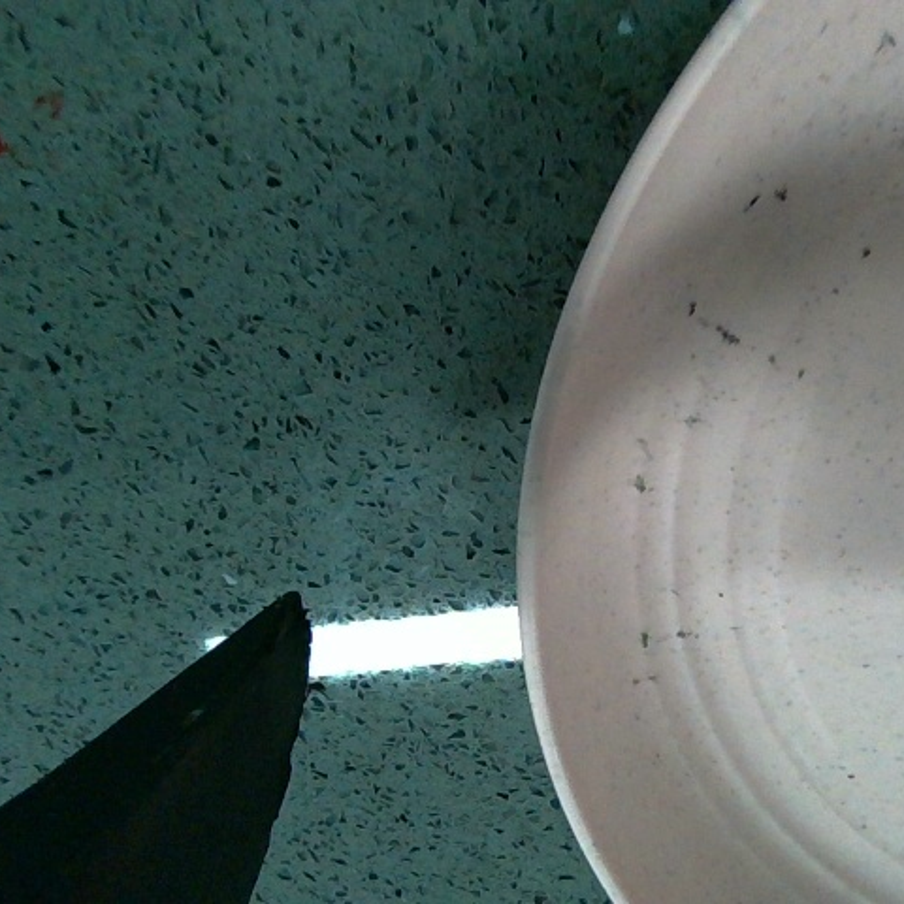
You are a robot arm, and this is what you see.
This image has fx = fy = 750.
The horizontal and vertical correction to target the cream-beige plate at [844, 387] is 37 mm right and 22 mm up.
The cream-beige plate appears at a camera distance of 116 mm.
